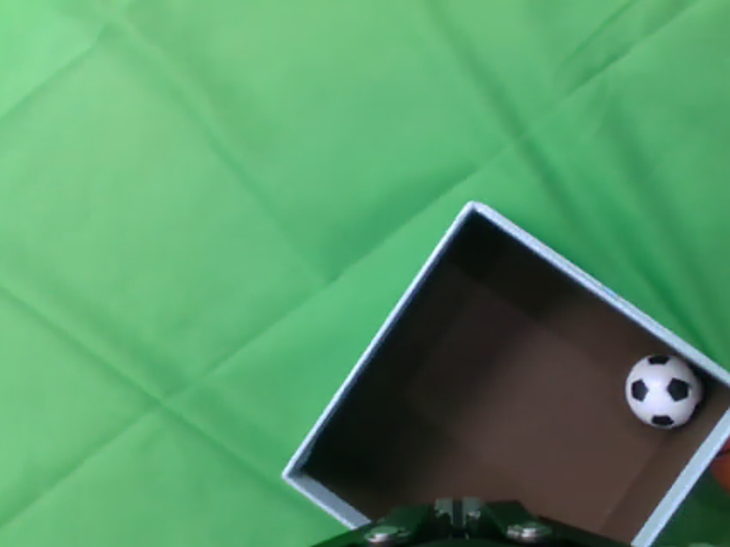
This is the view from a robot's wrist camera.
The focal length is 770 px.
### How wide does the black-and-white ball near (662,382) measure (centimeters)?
3.4 cm

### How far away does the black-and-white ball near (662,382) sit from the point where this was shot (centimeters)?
35.7 cm

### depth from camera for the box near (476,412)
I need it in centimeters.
39.8 cm

